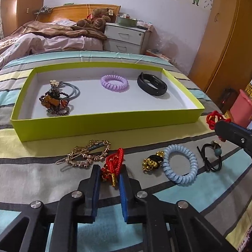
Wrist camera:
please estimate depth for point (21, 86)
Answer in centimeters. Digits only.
19.2
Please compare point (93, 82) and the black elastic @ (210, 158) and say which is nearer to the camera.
black elastic @ (210, 158)
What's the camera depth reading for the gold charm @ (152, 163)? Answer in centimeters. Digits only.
13.4
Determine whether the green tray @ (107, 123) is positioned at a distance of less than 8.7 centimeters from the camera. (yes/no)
no
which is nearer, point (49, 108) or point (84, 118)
point (84, 118)
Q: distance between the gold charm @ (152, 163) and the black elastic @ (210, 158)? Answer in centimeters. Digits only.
11.2
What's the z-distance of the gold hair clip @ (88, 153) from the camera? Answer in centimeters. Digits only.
13.7
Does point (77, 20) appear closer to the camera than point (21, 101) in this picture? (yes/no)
no
